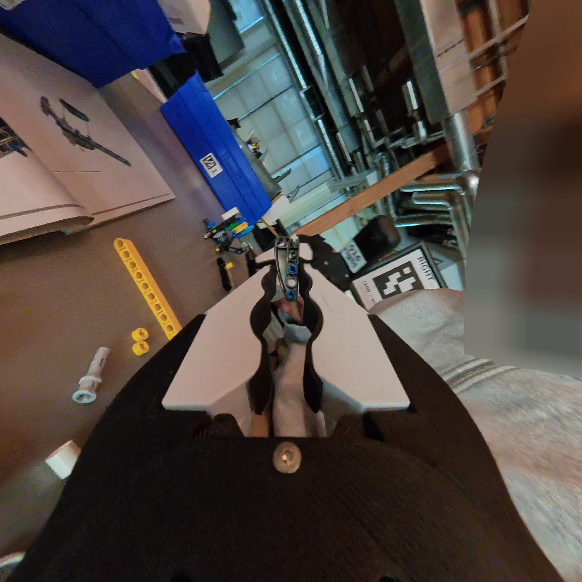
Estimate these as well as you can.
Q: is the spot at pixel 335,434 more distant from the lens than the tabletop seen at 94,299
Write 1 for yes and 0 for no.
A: 0
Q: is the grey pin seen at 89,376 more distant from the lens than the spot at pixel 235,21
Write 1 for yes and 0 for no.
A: 0
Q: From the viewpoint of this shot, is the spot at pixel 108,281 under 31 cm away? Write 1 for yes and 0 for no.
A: 1
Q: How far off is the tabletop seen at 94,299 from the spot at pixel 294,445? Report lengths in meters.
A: 0.128 m
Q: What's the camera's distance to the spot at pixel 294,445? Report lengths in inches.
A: 2.1 in
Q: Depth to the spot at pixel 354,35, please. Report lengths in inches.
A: 146.3 in
